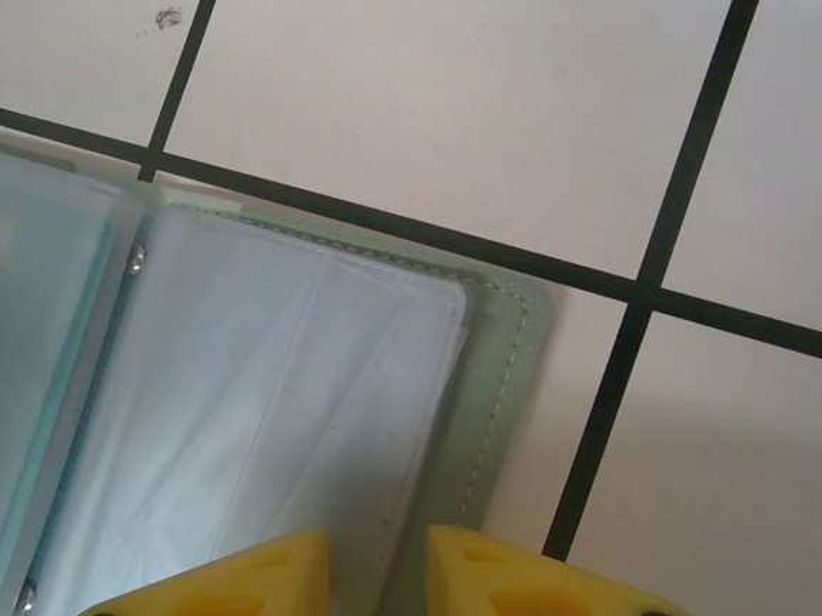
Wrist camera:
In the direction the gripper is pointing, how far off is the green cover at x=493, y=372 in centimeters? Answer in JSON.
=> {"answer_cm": 1.7}
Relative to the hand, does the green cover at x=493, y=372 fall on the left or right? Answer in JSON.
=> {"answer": "right"}
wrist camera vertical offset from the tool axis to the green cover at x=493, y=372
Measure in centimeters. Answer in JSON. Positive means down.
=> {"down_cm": -2.5}
